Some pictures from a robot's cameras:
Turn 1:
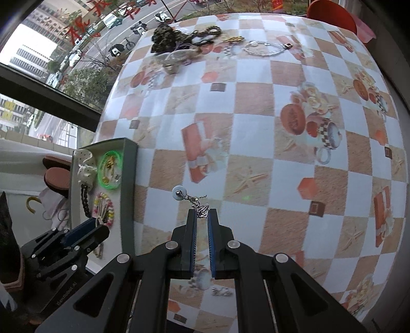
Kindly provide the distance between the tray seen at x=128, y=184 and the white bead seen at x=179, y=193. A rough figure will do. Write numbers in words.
One hundred sixty-one millimetres.
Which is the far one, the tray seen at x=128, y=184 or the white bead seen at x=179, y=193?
The tray.
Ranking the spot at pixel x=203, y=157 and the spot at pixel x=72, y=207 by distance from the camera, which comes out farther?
The spot at pixel x=72, y=207.
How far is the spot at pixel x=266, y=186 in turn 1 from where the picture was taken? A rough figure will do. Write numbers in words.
Two hundred millimetres.
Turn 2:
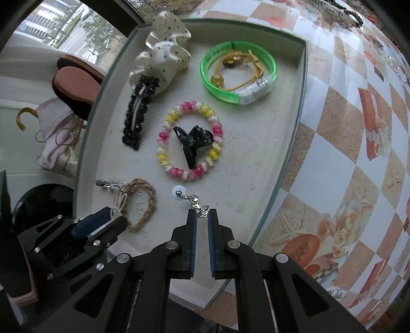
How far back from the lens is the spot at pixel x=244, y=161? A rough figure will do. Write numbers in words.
One hundred thirty-seven millimetres.
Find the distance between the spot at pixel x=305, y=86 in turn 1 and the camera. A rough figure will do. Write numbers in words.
One hundred ninety-four millimetres.
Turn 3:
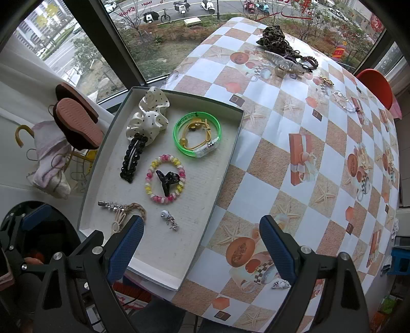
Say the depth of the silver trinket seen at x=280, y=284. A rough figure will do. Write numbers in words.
Two hundred millimetres.
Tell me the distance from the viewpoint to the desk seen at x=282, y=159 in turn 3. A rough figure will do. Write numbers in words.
Two hundred thirty-nine millimetres.
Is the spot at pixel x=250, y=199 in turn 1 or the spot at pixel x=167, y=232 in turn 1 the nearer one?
The spot at pixel x=250, y=199 in turn 1.
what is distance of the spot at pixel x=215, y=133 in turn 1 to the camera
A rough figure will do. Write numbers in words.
Two hundred thirty-four millimetres.
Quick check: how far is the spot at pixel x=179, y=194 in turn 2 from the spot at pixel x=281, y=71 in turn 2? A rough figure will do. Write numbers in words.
One hundred sixty-two millimetres.
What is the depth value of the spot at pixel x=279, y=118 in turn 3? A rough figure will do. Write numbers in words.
Two hundred fifty-one millimetres.
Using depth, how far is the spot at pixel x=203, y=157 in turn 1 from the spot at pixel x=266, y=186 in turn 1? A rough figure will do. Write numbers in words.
One hundred millimetres.
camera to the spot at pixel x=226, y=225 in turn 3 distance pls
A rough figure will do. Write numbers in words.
Two hundred thirty millimetres.
